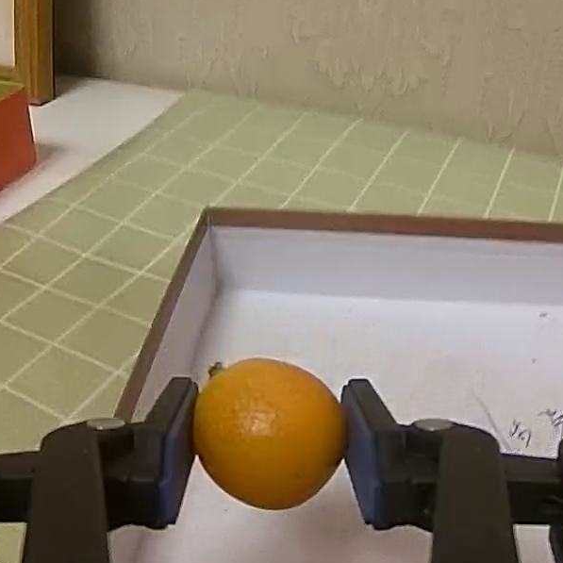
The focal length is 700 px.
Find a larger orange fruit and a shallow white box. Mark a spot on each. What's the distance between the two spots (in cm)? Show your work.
Larger orange fruit: pixel (271, 428), depth ≈ 12.9 cm
Shallow white box: pixel (522, 330), depth ≈ 30.8 cm
Difference across the image ≈ 11.6 cm
Depth difference = 30.8 - 12.9 = 17.9 cm
Distance = sqrt(difference across the image^2 + depth difference^2) = sqrt(11.6^2 + 17.9^2) = 21.3 cm
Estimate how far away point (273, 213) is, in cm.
32.3
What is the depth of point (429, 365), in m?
0.291
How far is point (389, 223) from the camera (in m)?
0.320
